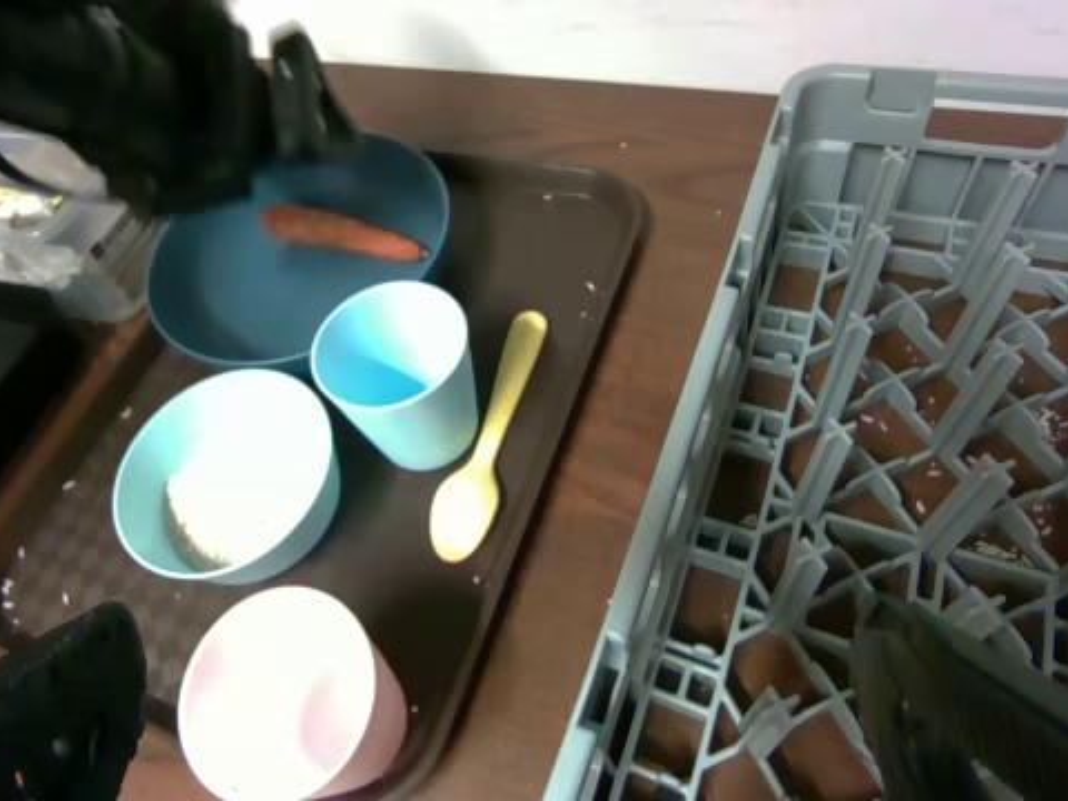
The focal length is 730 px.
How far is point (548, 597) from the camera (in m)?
0.351
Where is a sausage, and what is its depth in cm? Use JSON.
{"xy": [303, 225], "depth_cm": 49.2}
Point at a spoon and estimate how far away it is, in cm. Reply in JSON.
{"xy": [468, 497], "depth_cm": 38.0}
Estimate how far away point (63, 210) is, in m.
0.444
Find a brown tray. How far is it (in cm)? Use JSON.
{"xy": [546, 221], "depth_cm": 49.1}
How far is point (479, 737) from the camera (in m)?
0.322
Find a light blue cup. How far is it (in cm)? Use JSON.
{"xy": [392, 374], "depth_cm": 39.3}
